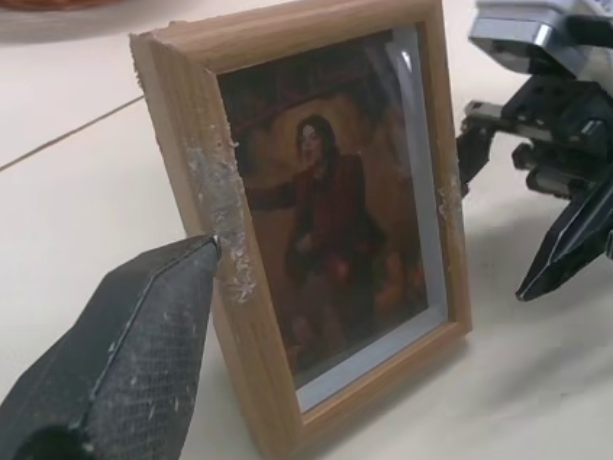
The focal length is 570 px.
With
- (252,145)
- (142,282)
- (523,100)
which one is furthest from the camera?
(523,100)

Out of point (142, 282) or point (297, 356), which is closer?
point (142, 282)

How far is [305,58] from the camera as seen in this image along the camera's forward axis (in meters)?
0.191

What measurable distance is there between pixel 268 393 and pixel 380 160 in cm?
9.8

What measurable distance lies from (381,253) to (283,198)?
0.056 metres

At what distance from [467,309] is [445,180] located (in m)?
0.065

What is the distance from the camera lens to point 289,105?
0.637ft

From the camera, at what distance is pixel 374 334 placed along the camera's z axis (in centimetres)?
24.3

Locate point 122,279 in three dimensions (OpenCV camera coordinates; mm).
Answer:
(-24, 6, 78)

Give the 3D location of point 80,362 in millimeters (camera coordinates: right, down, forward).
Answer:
(-24, 14, 64)

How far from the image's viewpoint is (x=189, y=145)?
17.4cm

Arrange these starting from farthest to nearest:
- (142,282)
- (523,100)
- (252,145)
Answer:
(523,100)
(252,145)
(142,282)

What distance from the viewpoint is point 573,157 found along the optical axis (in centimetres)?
25.9

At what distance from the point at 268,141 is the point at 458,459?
15.5 cm

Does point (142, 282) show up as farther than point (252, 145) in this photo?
No

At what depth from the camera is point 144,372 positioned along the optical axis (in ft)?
0.228

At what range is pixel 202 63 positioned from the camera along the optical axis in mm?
168

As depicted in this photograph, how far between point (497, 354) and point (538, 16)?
0.158 metres

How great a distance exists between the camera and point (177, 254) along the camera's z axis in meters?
0.087

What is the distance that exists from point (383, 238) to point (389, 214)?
0.010 metres

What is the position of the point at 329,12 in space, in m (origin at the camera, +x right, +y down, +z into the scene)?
(0.008, -0.074, 0.191)

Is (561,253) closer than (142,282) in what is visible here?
No

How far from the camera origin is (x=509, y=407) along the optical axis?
10.09 inches
